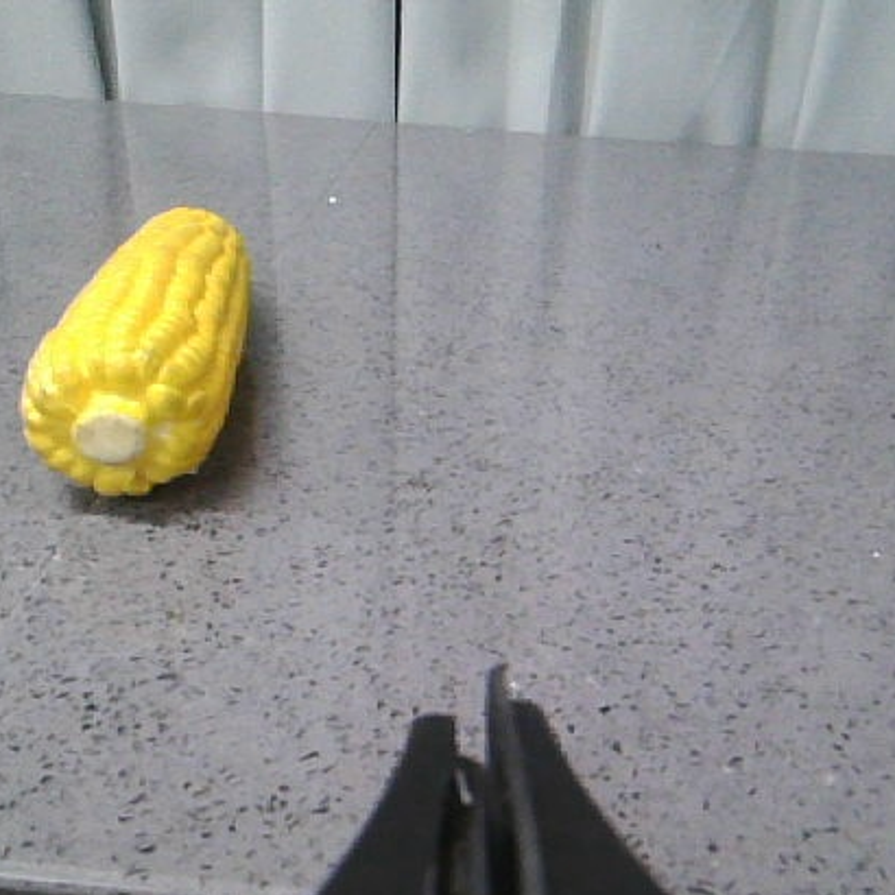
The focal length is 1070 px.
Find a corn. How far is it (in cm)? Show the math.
Pixel: (129, 380)
Endpoints: (68, 309), (232, 391)
Size in pixels = sqrt((232 - 68)**2 + (391 - 309)**2) = 183 px
True size ~ 4.9 cm
Depth = focal length * true size / size in pixels = 1070 * 4.9 / 183 = 28.7 cm
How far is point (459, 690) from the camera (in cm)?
23.2
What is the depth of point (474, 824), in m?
0.094
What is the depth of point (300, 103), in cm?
73.3
